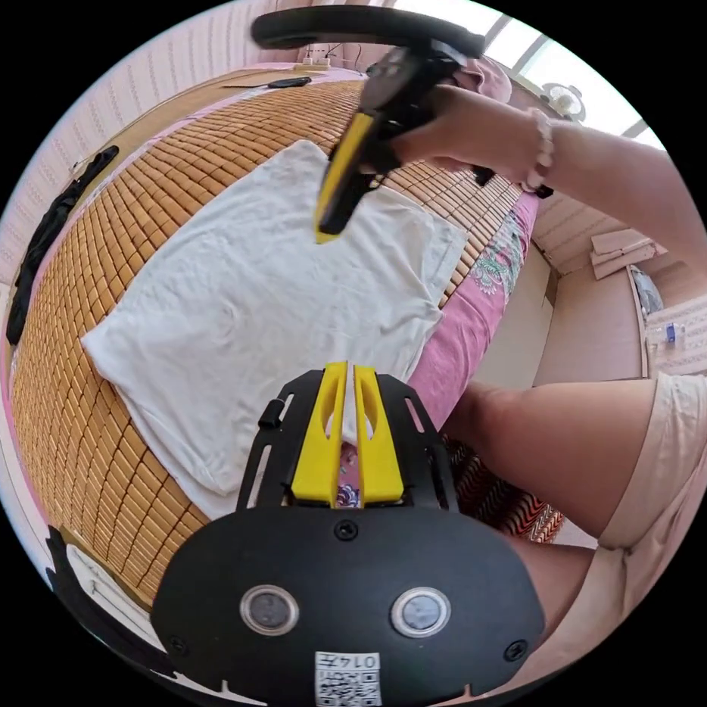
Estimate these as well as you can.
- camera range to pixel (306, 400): 9.3 cm
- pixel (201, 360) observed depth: 21.4 cm
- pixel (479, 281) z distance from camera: 31.3 cm
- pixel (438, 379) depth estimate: 26.9 cm
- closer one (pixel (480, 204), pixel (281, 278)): pixel (281, 278)
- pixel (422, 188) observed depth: 32.7 cm
